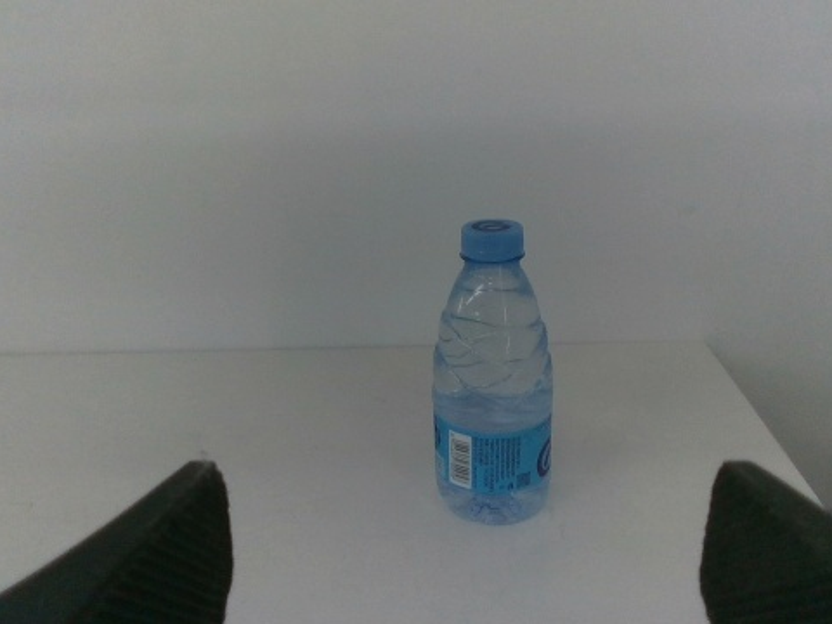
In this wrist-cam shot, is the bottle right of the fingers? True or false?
True
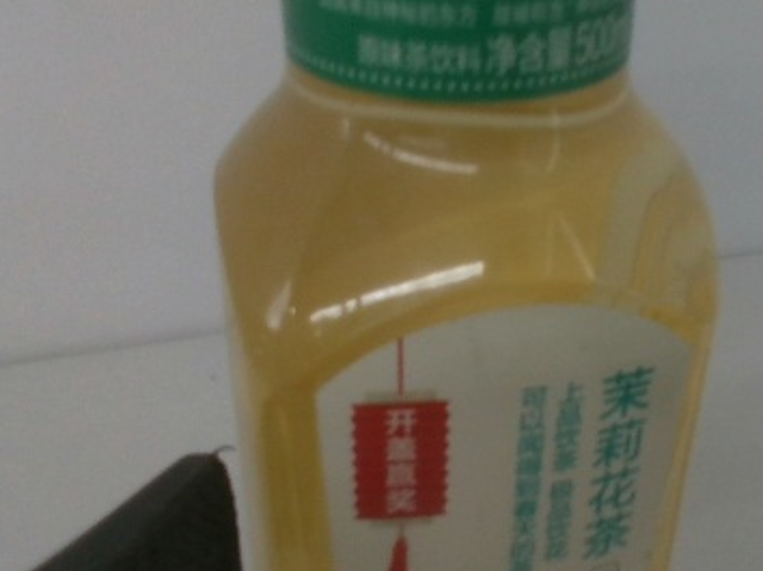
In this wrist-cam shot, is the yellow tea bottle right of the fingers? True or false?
False
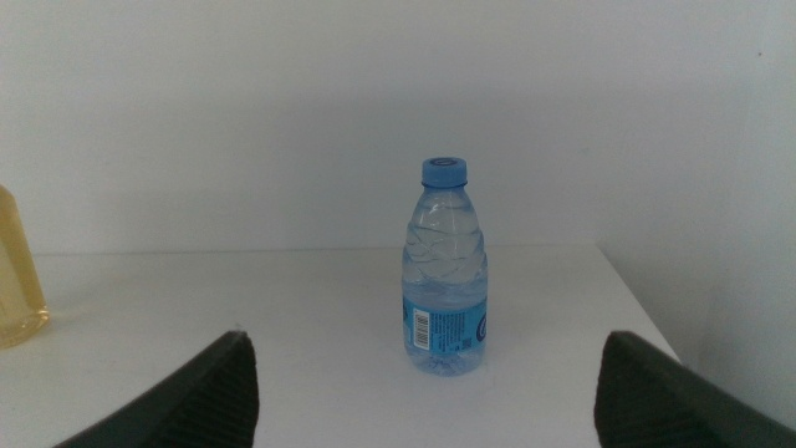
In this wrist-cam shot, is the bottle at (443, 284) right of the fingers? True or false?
True
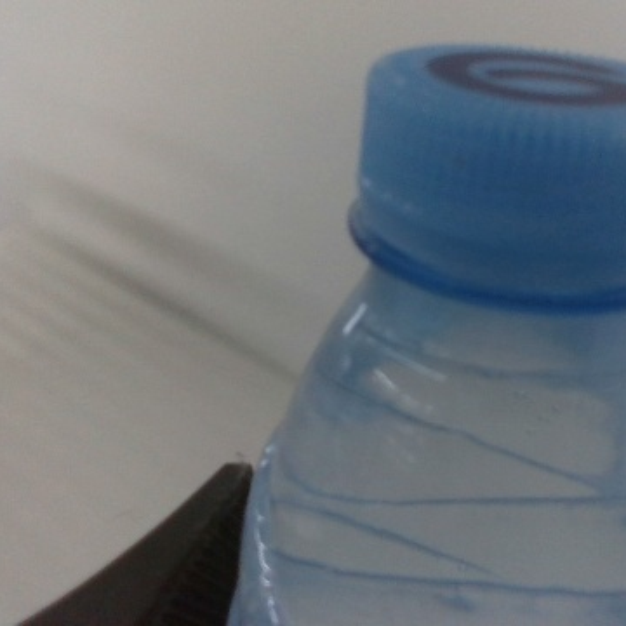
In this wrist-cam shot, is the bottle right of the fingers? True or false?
True
